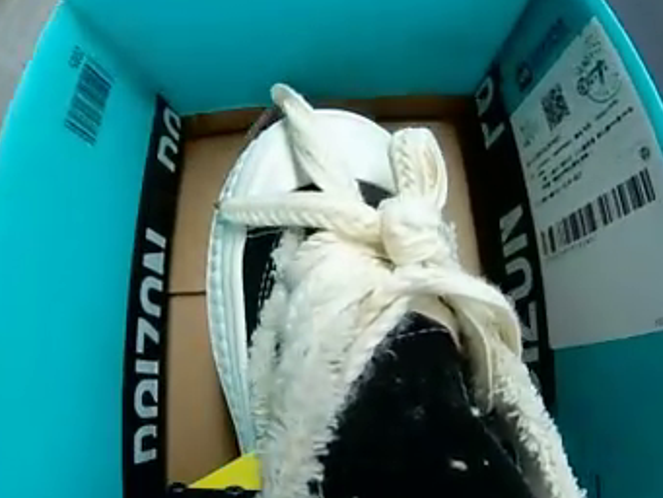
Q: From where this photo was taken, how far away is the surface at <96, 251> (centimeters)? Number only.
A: 14.9
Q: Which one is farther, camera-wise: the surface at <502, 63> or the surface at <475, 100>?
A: surface at <475, 100>
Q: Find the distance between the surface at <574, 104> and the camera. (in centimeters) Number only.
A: 13.6
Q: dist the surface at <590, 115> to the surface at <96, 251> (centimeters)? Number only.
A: 20.1
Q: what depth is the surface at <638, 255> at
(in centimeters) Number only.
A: 10.6
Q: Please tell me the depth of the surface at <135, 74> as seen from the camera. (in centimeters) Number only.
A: 18.4
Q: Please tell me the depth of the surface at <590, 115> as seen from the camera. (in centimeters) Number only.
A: 12.7
